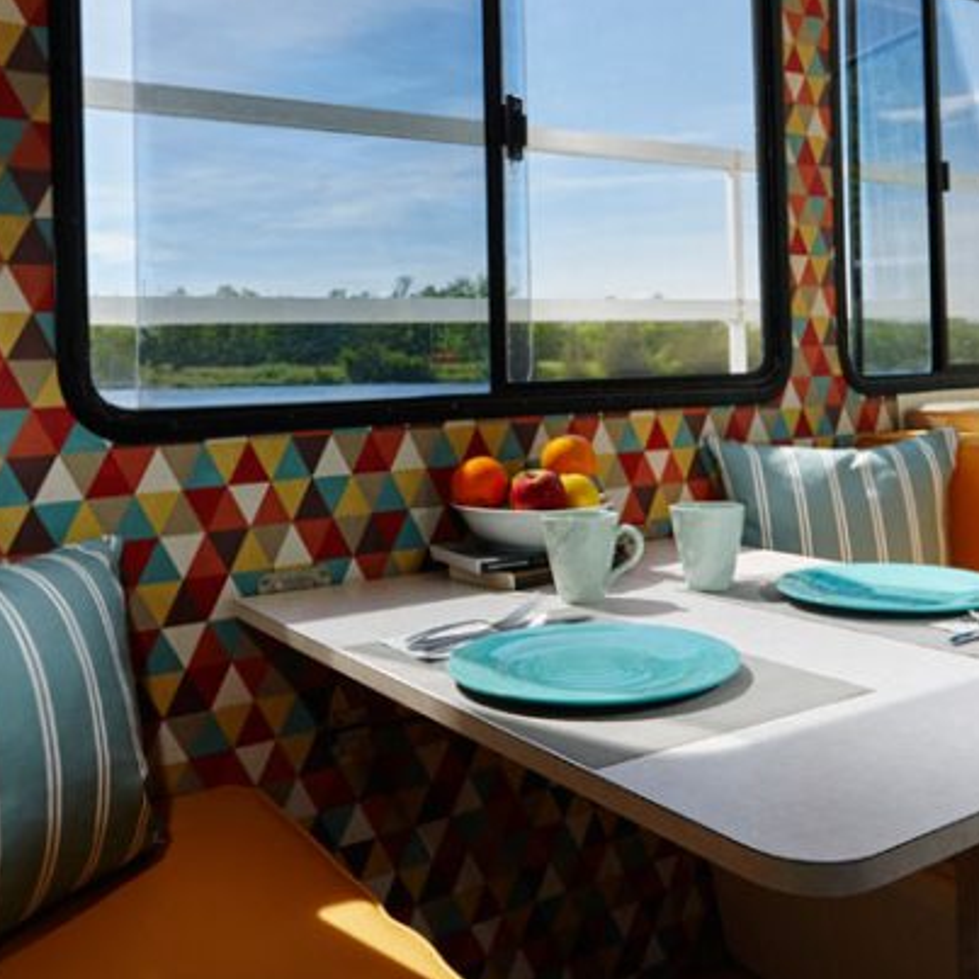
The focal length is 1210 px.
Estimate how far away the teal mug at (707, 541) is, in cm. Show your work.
Edges: (707, 500), (707, 593)
Physical span ≈ 13.9 cm
Span in pixels = 593 − 500 = 93 px
Distance from the camera = focal length × physical span ÷ span in pixels = 1210 × 13.9 ÷ 93 = 180.8 cm
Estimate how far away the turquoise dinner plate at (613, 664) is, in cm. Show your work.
Edges: (447, 664), (742, 664)
Physical span ≈ 33.4 cm
Span in pixels = 742 − 447 = 295 px
Distance from the camera = focal length × physical span ÷ span in pixels = 1210 × 33.4 ÷ 295 = 137.0 cm
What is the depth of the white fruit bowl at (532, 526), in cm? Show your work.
Edges: (454, 512), (624, 499)
Physical span ≈ 28.5 cm
Span in pixels = √((624 − 454)² + (512 − 499)²) = 170 px
Distance from the camera = focal length × physical span ÷ span in pixels = 1210 × 28.5 ÷ 170 = 202.9 cm
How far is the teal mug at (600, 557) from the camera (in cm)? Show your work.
Edges: (544, 546), (644, 546)
Physical span ≈ 14.4 cm
Span in pixels = 644 − 544 = 100 px
Distance from the camera = focal length × physical span ÷ span in pixels = 1210 × 14.4 ÷ 100 = 174.2 cm
